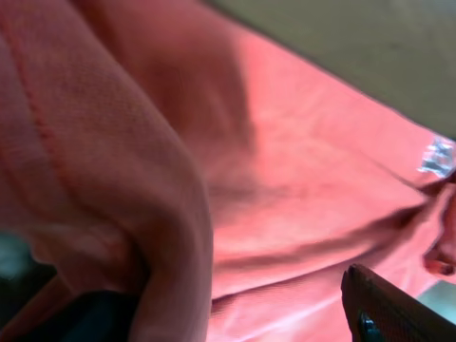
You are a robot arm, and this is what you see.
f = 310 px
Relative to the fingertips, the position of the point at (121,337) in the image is lower.
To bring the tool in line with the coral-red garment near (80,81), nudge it left.
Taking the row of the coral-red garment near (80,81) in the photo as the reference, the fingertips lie below it.
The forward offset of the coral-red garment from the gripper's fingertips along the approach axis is 0.5 centimeters.
